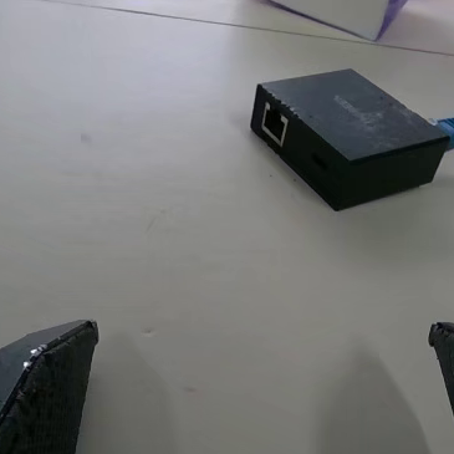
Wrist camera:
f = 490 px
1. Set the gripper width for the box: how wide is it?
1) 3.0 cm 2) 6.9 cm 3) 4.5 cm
2
